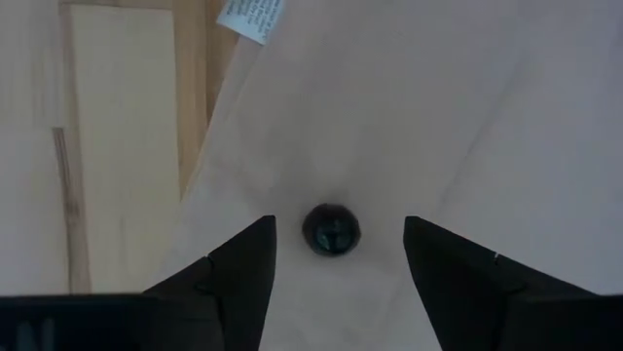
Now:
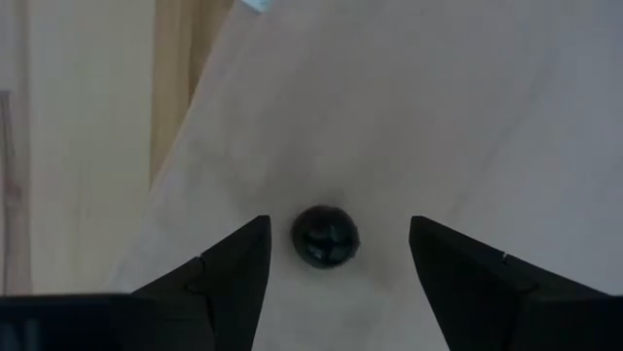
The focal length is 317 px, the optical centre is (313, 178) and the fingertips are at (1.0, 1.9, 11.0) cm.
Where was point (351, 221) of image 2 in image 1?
[353, 216]
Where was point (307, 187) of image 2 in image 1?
[312, 188]
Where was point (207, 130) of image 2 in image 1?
[225, 147]
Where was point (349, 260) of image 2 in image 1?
[353, 249]
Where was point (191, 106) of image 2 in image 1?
[210, 129]
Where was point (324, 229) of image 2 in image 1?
[329, 224]
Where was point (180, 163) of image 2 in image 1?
[205, 176]
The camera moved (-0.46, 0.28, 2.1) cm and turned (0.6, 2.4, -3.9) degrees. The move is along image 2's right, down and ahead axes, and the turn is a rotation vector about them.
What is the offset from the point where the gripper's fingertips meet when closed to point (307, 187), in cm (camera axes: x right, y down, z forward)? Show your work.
Match in image 1: (312, 188)
Lens distortion: small
Corrected for the turn = (312, 188) rotated by (-0.6, -2.4, 3.9) degrees = (298, 191)
Parallax in x = 298 - 307 = -9 px, too small to triangulate
Estimated depth: about 12.6 cm
Right of the camera = (x - centre x) * depth / focal length = (307 - 313) * 12.6 / 317 = -0.2 cm
Down from the camera = (y - centre y) * depth / focal length = (187 - 178) * 12.6 / 317 = 0.4 cm
Offset = (right, down, depth) - fingertips = (-0.2, 0.4, 12.6) - (1.0, 1.9, 11.0) = (-1.2, -1.5, 1.6) cm
Between the fingers? no
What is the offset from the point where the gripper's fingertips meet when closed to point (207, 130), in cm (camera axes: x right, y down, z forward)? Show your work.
Match in image 1: (225, 147)
Lens distortion: small
Corrected for the turn = (225, 147) rotated by (-0.6, -2.4, 3.9) degrees = (213, 144)
Parallax in y = 144 - 130 = 14 px
Pixels from centre = 144 - 178 = -34 px
Depth = (focal length * move down - pixels from centre * move ahead) / parallax = (317 * 0.28 - (-34) * 2.1) / 14 = (88.76 - (-71.4)) / 14 = 160.16 / 14 = 11.4 cm
Right of the camera = (x - centre x) * depth / focal length = (207 - 313) * 11.4 / 317 = -3.8 cm
Down from the camera = (y - centre y) * depth / focal length = (130 - 178) * 11.4 / 317 = -1.7 cm
Offset = (right, down, depth) - fingertips = (-3.8, -1.7, 11.4) - (1.0, 1.9, 11.0) = (-4.8, -3.6, 0.4) cm
Between the fingers? no
